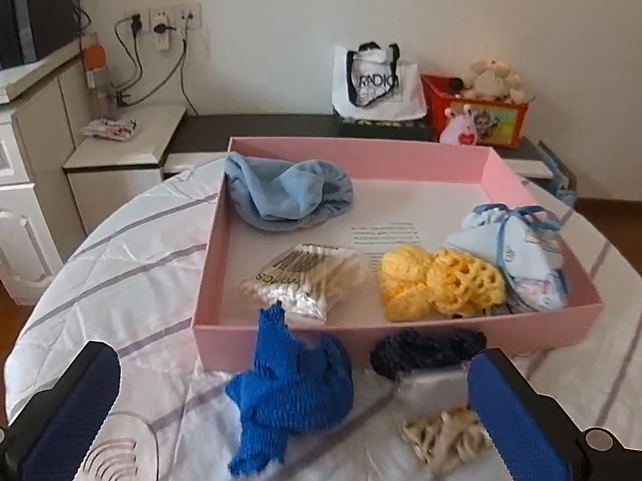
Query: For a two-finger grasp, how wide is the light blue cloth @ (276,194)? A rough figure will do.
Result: approximately 64 mm
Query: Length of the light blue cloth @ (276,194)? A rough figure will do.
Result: approximately 121 mm
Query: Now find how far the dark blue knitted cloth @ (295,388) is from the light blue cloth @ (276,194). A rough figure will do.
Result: approximately 199 mm
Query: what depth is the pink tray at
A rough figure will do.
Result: approximately 465 mm
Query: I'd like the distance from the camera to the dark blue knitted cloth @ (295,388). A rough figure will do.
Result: approximately 215 mm
